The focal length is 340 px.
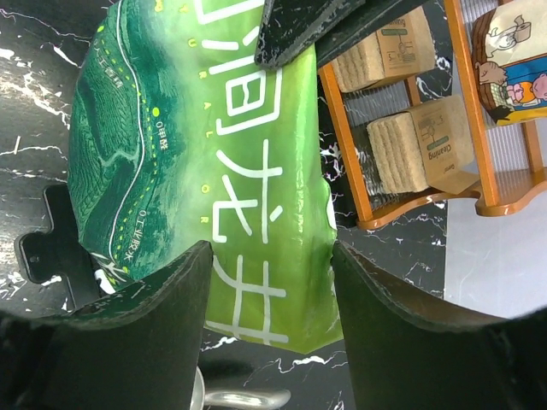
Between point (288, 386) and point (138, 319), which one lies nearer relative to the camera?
point (138, 319)

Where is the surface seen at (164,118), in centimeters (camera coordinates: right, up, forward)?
(-5.7, 4.6, 16.9)

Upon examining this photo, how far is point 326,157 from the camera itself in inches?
16.61

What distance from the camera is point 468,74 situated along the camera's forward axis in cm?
31.1

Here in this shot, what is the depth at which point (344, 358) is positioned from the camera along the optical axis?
1.397 ft

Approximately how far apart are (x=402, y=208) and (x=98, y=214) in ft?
1.194

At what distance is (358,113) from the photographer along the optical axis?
1.442 feet

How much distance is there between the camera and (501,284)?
496 mm

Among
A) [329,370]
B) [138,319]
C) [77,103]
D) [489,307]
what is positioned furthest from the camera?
[489,307]

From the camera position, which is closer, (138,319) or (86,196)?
(138,319)

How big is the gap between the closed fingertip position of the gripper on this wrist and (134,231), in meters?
0.073

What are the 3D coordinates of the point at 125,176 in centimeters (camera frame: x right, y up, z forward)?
(-8.5, 1.8, 18.6)

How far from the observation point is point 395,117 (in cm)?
40.3

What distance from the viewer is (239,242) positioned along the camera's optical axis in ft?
0.472

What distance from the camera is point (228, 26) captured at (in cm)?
14.3

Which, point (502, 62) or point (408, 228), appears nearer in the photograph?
point (502, 62)

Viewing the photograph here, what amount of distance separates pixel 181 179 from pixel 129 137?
0.159 ft

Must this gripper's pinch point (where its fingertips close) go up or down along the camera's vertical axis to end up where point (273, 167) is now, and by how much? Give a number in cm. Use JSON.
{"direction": "up", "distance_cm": 3.6}

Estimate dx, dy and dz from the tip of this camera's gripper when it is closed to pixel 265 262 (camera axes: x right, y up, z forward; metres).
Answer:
(-0.003, -0.003, -0.013)

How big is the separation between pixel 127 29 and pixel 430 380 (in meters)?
0.184

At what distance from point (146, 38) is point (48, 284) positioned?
0.669ft

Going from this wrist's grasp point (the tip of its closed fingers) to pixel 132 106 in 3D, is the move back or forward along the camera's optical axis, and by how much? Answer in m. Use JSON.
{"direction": "forward", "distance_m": 0.029}

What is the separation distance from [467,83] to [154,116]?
0.290 m

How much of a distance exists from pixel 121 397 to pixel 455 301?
593mm

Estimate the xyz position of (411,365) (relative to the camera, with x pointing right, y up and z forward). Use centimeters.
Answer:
(2.6, -3.1, 6.5)

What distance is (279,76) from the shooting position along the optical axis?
133 millimetres

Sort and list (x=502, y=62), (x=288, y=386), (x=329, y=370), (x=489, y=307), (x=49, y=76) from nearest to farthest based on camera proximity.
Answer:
1. (x=49, y=76)
2. (x=502, y=62)
3. (x=288, y=386)
4. (x=329, y=370)
5. (x=489, y=307)
